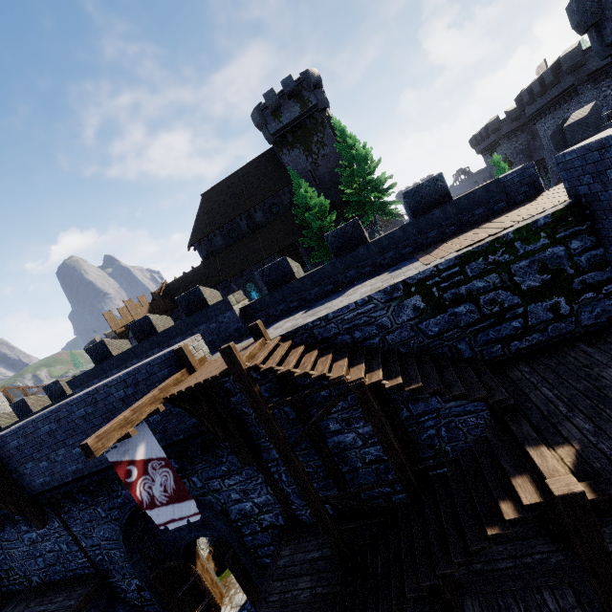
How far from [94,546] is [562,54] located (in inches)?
1980

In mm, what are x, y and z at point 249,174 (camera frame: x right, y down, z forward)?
(-6885, -15912, 37031)

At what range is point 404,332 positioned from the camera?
7672 mm

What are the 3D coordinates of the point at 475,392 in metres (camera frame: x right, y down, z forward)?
(3.32, 1.69, 5.99)

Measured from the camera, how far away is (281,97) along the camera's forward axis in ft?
104

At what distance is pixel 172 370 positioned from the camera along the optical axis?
891 cm

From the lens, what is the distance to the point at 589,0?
1612 cm

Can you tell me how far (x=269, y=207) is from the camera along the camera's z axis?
35.4 meters

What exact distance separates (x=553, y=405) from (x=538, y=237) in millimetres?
3483

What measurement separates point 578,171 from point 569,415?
15.4 ft

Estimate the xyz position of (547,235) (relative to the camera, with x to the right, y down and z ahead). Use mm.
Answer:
(5150, -1499, 6527)

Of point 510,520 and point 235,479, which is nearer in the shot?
point 510,520

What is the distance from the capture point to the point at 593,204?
6.06m

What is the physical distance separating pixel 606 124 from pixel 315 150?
76.0 feet

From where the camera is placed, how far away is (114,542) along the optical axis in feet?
40.0

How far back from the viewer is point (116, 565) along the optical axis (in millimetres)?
12539

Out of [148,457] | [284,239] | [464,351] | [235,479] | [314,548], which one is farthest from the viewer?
[284,239]

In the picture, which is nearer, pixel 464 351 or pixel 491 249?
pixel 491 249

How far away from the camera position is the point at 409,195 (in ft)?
33.8

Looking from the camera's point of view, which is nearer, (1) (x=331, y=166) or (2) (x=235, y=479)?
(2) (x=235, y=479)

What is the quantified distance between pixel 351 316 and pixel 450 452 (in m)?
4.56

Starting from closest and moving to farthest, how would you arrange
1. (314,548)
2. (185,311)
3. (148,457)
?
(148,457)
(314,548)
(185,311)

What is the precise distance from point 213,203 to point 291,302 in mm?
31435
